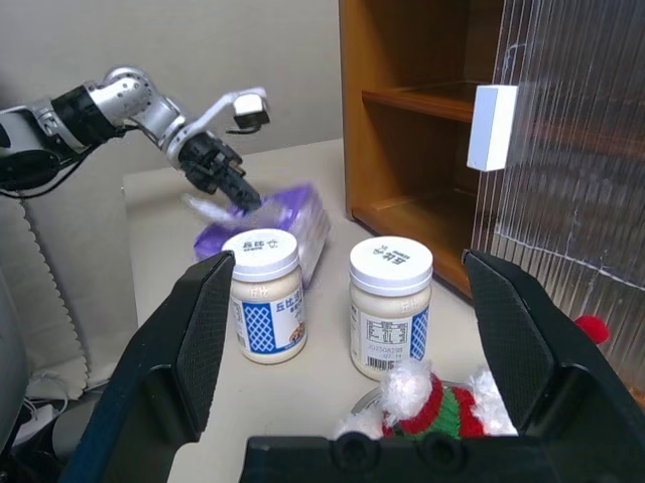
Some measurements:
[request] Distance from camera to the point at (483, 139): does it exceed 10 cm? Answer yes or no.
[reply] yes
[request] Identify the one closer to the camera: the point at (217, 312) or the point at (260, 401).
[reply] the point at (217, 312)
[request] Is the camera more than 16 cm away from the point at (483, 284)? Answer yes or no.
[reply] no
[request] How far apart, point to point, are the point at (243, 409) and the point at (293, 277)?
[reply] ~9.3 cm
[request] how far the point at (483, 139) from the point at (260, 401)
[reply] ~22.8 cm
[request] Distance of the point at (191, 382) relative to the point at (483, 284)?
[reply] ~7.1 cm
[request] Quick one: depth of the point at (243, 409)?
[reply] ~25.9 cm
